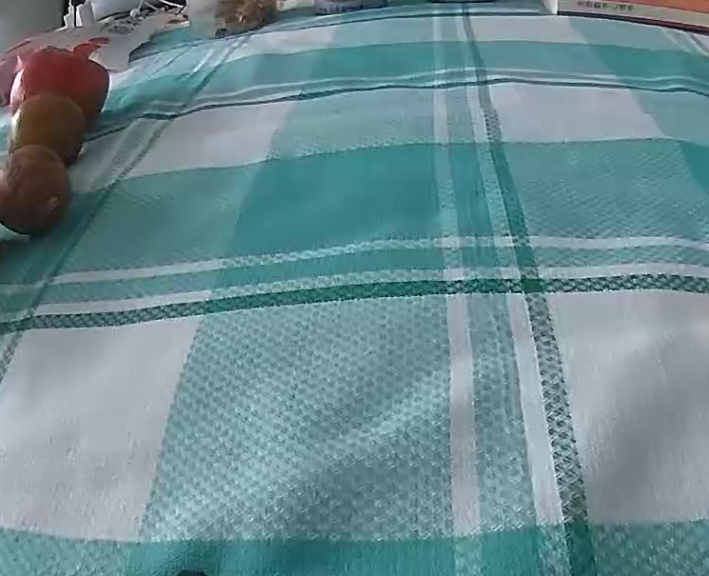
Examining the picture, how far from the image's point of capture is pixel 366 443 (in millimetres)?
130

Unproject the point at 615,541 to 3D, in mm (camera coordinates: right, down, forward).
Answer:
(52, 50, 101)

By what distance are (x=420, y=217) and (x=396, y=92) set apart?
0.128 m

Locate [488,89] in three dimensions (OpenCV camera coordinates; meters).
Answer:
(0.066, -0.107, 0.293)

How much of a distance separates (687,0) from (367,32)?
27.8 centimetres

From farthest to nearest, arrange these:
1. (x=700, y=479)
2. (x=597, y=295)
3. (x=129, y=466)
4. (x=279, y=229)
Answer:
(x=279, y=229) > (x=597, y=295) > (x=129, y=466) > (x=700, y=479)

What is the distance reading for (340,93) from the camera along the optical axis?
311mm

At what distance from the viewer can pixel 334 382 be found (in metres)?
0.148

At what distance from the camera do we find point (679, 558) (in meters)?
0.095

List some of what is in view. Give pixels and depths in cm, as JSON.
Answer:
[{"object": "teal checked tablecloth", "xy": [511, 373], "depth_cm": 14.1}]

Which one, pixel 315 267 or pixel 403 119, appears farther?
pixel 403 119

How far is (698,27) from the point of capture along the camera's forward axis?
401mm

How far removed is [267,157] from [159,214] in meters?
0.055

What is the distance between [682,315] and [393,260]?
0.089 metres

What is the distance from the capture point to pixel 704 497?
10.4 cm

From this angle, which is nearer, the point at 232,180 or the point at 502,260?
the point at 502,260

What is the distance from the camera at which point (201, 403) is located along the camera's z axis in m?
0.151

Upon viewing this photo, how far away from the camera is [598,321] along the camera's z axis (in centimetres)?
15.1
